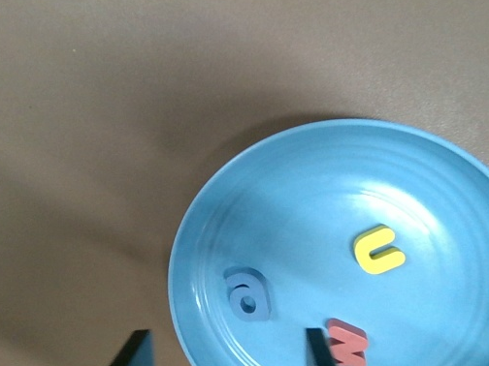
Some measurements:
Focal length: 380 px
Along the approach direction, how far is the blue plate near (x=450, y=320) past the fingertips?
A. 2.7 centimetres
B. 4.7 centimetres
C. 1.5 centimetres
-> B
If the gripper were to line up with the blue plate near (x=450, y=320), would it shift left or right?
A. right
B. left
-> A
